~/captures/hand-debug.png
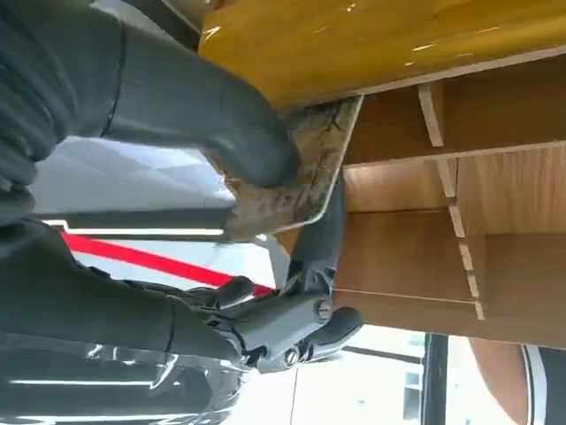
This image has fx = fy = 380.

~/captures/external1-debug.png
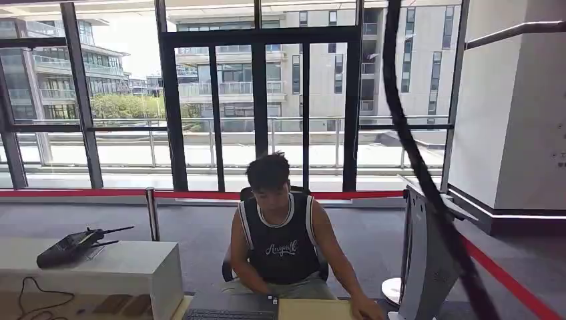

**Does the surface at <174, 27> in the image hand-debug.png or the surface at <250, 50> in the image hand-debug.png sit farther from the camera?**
surface at <174, 27> in the image hand-debug.png

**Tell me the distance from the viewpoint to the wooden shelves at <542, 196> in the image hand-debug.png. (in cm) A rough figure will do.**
18

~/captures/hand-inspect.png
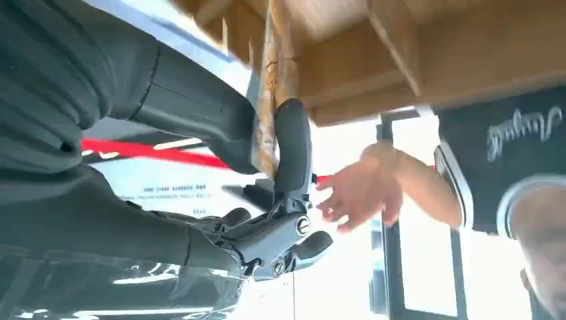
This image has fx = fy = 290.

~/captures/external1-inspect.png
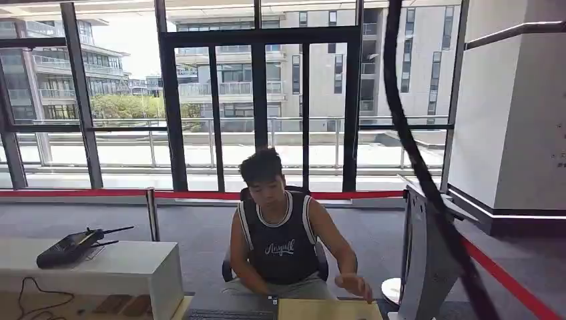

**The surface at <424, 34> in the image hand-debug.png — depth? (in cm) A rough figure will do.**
11

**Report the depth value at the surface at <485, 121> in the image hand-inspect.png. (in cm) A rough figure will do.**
69

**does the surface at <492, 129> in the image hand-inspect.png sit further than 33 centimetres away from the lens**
yes

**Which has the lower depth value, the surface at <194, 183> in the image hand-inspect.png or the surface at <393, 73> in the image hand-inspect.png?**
surface at <393, 73> in the image hand-inspect.png

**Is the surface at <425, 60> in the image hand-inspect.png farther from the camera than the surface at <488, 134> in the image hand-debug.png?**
yes

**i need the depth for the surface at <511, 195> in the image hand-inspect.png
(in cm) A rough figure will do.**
66

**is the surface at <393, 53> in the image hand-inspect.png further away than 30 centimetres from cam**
no

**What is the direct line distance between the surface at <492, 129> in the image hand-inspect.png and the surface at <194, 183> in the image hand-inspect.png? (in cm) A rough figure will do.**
309

